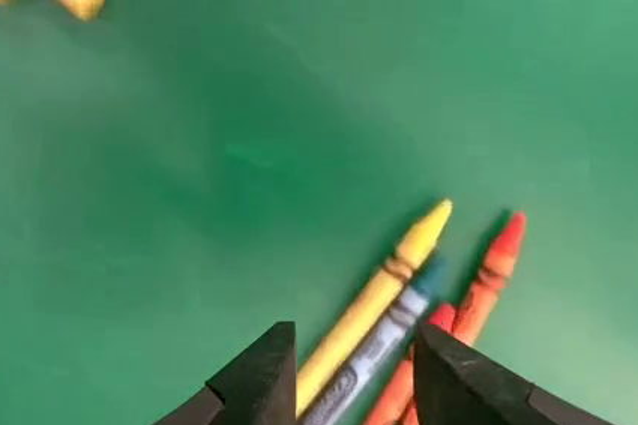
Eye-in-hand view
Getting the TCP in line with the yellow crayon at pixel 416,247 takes 0.8 inches right and 0.4 inches up.
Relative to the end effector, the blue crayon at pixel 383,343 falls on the right.
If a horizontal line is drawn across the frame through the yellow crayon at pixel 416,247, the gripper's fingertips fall below it.
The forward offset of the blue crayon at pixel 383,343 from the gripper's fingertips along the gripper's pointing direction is 1.6 inches.
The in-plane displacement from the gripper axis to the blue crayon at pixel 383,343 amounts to 0.4 inches right and 0.8 inches down.
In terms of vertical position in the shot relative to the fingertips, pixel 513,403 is further down.
